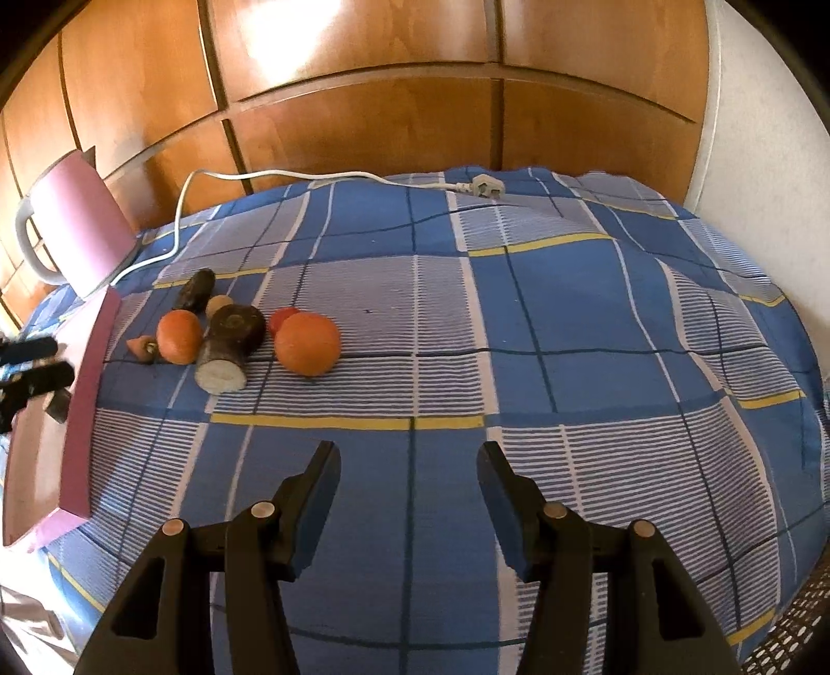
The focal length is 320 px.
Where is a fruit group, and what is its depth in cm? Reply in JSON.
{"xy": [306, 343], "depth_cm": 16.3}
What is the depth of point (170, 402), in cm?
17.8
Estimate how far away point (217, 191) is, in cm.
40.0
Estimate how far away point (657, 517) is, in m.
0.109
